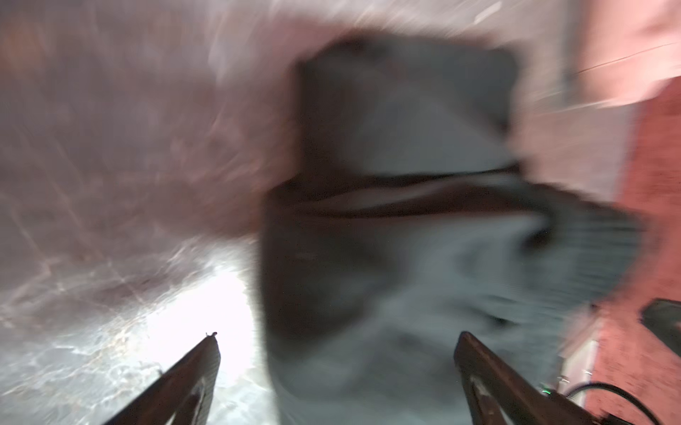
Prompt: Check whether the distance from the camera to the spot at pixel (90,178) exceeds 6 inches.
A: Yes
B: No
Response: B

Prompt: Is the spot at pixel (396,18) or the spot at pixel (186,249) the nearer one?
A: the spot at pixel (186,249)
B: the spot at pixel (396,18)
Response: A

Prompt: What is the distance between the camera and the spot at pixel (291,111)?
A: 5.2 inches
B: 7.8 inches
Response: A

Prompt: Does the spot at pixel (239,66) or the spot at pixel (537,382) sit farther from the camera?
A: the spot at pixel (537,382)
B: the spot at pixel (239,66)
Response: A

Prompt: what is distance of the spot at pixel (154,147) to the camera
A: 2.7 inches
B: 4.1 inches
C: 6.3 inches
Response: B

